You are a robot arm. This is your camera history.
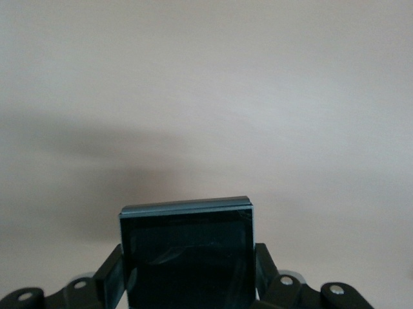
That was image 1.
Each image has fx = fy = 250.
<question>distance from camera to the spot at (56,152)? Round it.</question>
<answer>28 cm</answer>
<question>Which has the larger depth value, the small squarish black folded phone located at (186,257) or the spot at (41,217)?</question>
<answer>the spot at (41,217)</answer>
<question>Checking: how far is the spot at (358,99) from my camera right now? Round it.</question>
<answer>31 cm</answer>
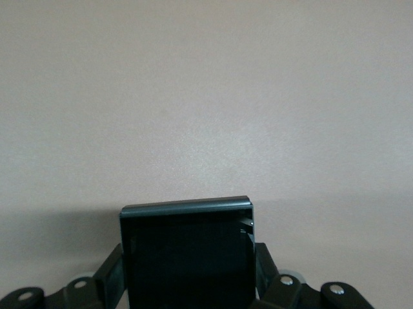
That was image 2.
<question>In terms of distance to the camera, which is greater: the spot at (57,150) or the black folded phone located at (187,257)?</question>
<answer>the spot at (57,150)</answer>
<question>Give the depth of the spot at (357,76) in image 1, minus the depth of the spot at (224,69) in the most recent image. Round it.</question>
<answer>10 cm</answer>
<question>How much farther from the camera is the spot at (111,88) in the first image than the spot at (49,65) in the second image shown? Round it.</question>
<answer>8 cm</answer>
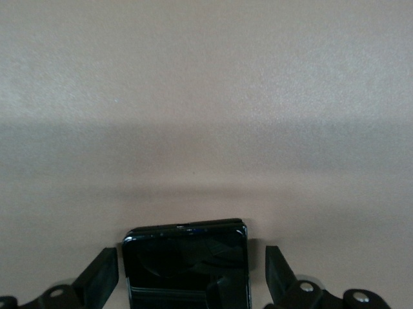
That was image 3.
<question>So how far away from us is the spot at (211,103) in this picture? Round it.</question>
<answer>14 cm</answer>
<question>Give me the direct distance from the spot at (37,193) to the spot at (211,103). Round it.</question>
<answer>11 cm</answer>
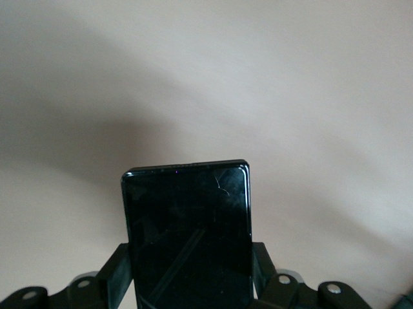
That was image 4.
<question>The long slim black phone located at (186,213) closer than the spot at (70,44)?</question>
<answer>yes</answer>
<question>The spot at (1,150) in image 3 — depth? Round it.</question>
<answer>13 cm</answer>
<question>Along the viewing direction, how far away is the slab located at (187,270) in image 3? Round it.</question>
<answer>14 cm</answer>
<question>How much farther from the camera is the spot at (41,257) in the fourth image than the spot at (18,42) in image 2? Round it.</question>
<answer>10 cm</answer>
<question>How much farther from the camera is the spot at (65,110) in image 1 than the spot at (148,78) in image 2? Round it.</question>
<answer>7 cm</answer>
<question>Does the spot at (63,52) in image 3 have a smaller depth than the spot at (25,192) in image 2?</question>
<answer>yes</answer>
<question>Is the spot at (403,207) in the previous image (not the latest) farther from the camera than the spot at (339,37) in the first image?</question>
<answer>no</answer>
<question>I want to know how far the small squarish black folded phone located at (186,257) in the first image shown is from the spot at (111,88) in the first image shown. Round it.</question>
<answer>21 cm</answer>
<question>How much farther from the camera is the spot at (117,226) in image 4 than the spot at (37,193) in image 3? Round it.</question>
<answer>16 cm</answer>
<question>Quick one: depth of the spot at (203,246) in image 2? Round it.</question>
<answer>14 cm</answer>
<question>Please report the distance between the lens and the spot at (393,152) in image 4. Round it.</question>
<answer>36 cm</answer>
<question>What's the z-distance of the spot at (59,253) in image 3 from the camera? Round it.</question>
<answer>14 cm</answer>
